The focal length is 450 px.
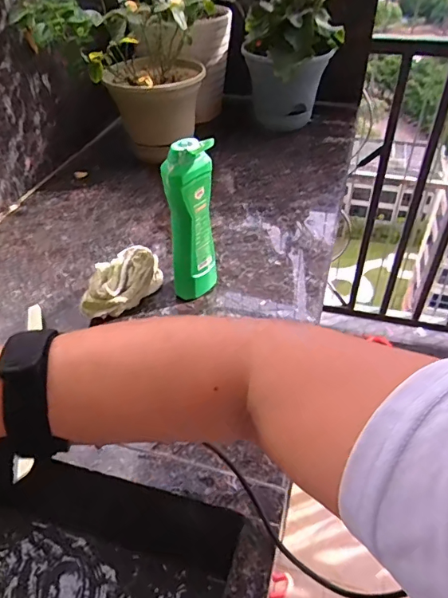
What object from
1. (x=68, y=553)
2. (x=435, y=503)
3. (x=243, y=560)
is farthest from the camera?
(x=68, y=553)

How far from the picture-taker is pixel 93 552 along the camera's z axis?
21.61 inches

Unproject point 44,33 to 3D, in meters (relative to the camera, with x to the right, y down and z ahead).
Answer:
(-0.276, -0.408, 0.697)

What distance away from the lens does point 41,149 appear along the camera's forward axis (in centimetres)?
86.4

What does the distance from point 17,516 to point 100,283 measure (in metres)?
0.315

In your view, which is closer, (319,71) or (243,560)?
(243,560)

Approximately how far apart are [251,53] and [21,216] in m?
0.574

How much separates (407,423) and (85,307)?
0.456 m

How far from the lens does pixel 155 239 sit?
0.716 metres

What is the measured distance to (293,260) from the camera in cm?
66.7

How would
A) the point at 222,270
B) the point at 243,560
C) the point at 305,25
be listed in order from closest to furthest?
the point at 243,560
the point at 222,270
the point at 305,25

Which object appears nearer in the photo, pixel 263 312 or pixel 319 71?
pixel 263 312

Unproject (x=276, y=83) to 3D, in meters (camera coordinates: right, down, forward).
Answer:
(0.105, -0.435, 0.916)

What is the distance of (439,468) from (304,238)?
1.885 ft

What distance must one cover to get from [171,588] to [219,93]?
99.3 centimetres

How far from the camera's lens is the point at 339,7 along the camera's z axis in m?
1.039

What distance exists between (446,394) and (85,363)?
16.5 centimetres

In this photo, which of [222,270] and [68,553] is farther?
[222,270]

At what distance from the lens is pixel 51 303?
0.618 meters

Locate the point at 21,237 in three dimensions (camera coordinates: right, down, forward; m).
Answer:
(-0.329, -0.101, 0.739)

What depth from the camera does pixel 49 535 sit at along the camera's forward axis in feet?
1.836

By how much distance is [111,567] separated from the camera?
0.539m

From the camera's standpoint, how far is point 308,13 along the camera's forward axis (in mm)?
865
